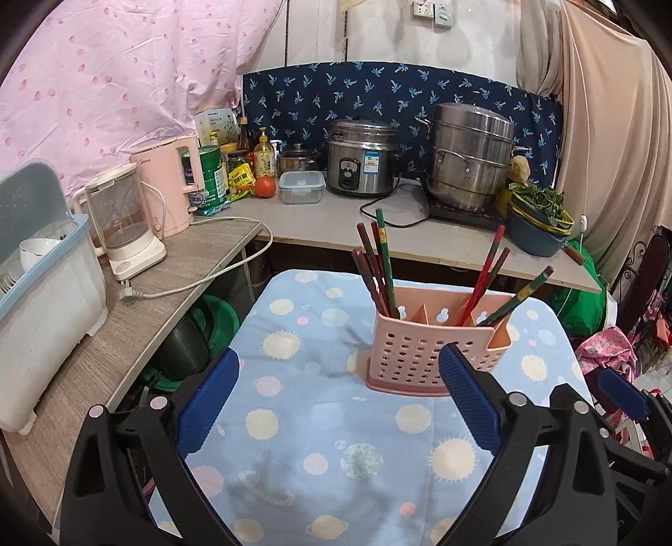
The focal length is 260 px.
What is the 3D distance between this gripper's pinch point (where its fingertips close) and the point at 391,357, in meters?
0.194

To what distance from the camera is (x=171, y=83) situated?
21.60 inches

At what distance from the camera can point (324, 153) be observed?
1.081 metres

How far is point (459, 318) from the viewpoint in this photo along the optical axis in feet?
1.049

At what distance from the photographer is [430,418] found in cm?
29.8

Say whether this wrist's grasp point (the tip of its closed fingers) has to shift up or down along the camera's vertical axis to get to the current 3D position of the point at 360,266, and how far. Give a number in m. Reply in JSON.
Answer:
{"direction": "up", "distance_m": 0.040}

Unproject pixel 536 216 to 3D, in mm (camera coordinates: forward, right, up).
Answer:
(547, 556, 157)

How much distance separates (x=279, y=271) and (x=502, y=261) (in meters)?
0.694

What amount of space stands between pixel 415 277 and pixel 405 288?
0.364 meters

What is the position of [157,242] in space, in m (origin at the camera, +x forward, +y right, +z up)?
(0.491, -0.416, 0.068)

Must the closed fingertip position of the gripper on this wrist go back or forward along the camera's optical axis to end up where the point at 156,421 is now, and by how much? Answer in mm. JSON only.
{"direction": "back", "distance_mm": 77}

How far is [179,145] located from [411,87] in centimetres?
86.6

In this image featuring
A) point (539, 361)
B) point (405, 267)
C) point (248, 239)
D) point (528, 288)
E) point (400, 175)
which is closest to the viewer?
point (528, 288)

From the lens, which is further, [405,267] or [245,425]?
[405,267]

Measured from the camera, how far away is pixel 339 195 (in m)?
0.876

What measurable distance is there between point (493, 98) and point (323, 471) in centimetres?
126.4

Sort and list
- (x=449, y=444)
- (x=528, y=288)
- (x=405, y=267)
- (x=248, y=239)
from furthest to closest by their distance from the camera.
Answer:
(x=405, y=267) → (x=248, y=239) → (x=449, y=444) → (x=528, y=288)

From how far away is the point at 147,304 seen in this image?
36.9cm

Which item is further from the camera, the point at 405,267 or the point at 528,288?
the point at 405,267

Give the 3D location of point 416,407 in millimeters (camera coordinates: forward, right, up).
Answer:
(314, 111, -189)

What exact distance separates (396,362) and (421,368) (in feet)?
0.109

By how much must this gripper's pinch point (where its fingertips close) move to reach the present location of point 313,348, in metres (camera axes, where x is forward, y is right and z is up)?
(0.276, -0.038, -0.089)

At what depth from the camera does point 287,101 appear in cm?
94.9

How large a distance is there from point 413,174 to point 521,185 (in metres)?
0.519

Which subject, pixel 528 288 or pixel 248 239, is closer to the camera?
pixel 528 288

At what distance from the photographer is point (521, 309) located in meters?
0.474

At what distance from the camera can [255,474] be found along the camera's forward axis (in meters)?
0.231
